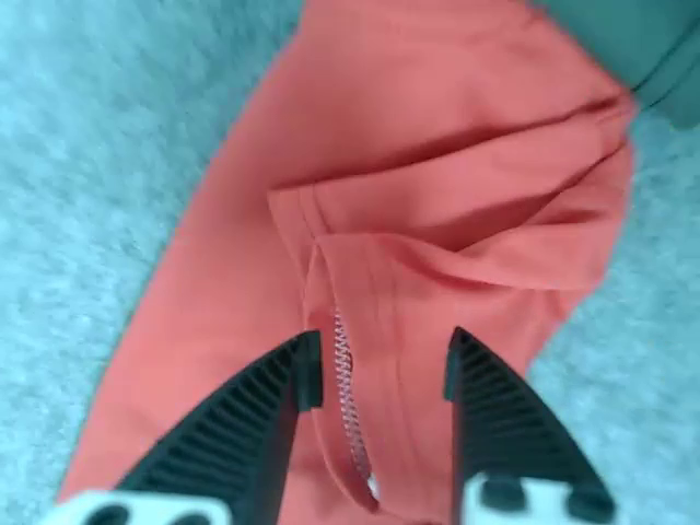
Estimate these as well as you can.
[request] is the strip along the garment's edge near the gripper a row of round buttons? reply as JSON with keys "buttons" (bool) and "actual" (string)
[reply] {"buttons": false, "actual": "zipper with pale teeth"}
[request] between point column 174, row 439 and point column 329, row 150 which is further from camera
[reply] Point column 329, row 150
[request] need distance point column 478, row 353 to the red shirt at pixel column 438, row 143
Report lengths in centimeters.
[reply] 7.0 centimeters
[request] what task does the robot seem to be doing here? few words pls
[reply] handling or folding a garment
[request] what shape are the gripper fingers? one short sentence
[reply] They are long and ridged, tapering toward the tips and angled in toward each other.
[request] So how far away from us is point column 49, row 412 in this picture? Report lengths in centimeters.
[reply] 21.0 centimeters
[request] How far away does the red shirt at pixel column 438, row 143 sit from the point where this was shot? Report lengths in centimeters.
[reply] 15.6 centimeters
